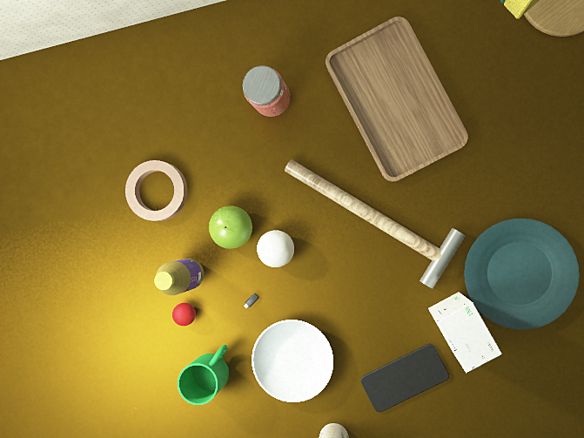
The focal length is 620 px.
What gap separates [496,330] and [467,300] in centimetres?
15.5

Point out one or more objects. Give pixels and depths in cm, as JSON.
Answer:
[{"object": "bottle", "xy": [179, 276], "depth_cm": 105.4}, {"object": "hammer", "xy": [385, 224], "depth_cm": 110.3}, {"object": "mug", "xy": [202, 380], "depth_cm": 116.4}, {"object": "tray", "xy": [396, 99], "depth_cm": 112.5}]

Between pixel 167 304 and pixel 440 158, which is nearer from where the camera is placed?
pixel 440 158

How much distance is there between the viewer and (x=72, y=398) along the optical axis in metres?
1.200

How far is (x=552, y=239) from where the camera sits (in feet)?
3.536

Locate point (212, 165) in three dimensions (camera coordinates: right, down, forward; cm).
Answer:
(-14.8, -10.0, 117.0)

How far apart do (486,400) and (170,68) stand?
84.2 cm

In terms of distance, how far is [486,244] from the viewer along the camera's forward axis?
3.586 ft

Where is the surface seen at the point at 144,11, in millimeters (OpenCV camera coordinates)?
(-269, -379, 1145)

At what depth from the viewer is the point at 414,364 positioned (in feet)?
3.644

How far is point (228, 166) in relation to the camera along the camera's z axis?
116.6 centimetres

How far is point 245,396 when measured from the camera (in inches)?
45.57

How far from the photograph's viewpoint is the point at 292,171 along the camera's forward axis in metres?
1.127

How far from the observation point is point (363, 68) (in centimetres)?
113.3

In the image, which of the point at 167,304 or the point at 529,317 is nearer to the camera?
the point at 529,317

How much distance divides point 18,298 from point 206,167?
44.9 cm

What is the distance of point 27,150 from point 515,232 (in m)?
0.929
